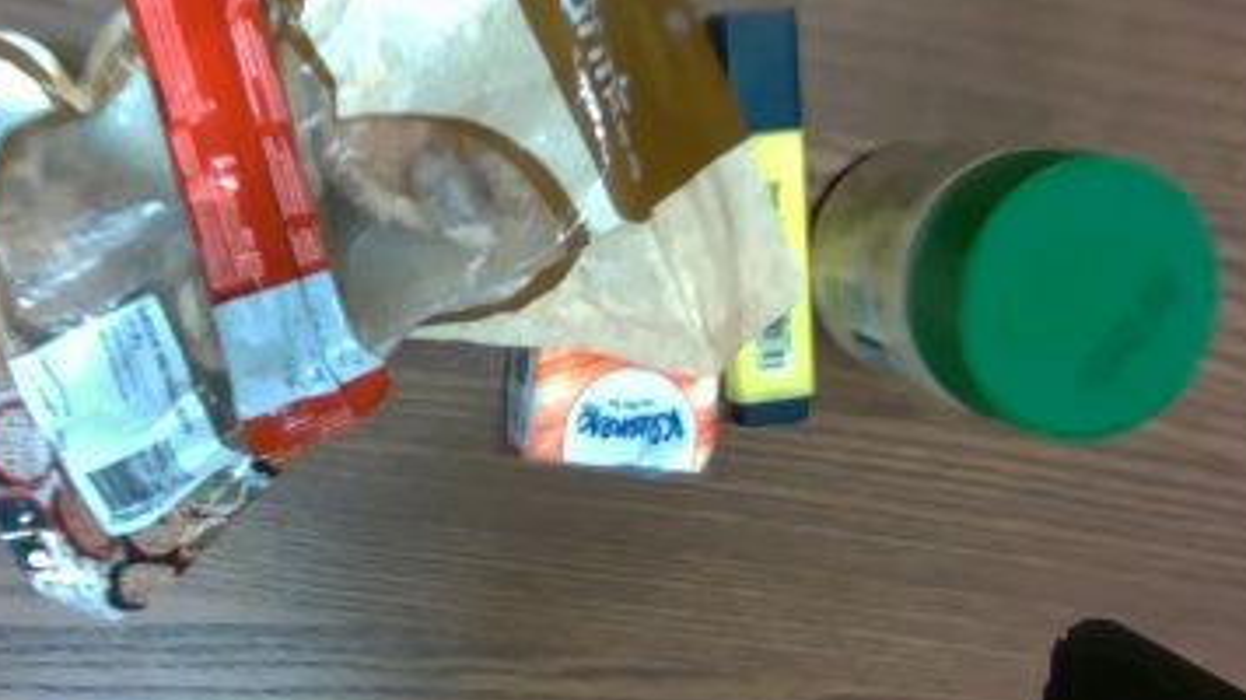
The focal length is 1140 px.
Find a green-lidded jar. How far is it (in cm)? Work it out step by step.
Location: (1016, 281)
Edges: (1007, 422), (1020, 153)
Size in pixels = sqrt((1020 - 1007)^2 + (422 - 153)^2) = 269 px
Actual size: about 6.0 cm
Distance from the camera = focal length * actual size / size in pixels = 1140 * 6.0 / 269 = 25.4 cm
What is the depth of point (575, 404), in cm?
29.5
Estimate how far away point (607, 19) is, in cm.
25.6
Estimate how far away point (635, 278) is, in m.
0.256
